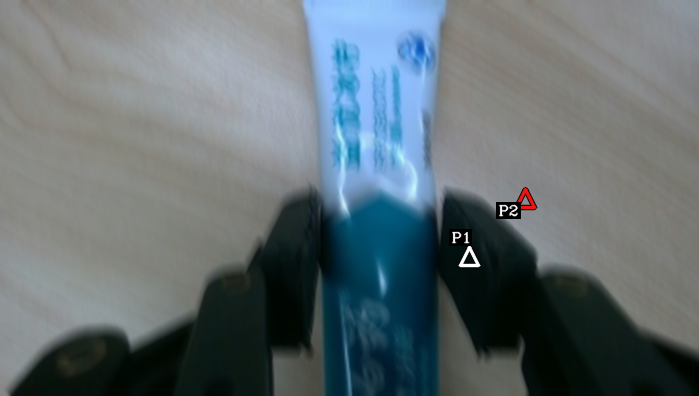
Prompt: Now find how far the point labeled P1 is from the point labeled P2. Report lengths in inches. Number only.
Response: 2.1

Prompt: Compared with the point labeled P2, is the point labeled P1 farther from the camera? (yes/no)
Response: No.

